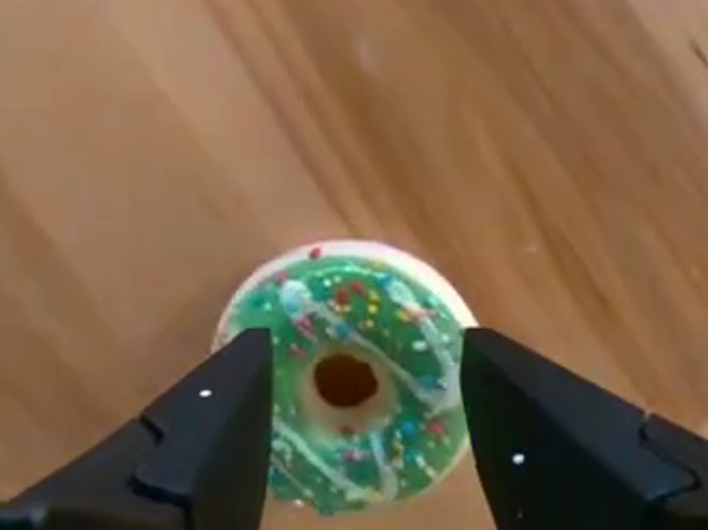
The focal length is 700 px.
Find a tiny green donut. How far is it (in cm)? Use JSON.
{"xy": [365, 316], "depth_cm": 11.6}
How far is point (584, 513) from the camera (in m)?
0.069
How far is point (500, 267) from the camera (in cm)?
13.5
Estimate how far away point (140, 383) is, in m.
0.145
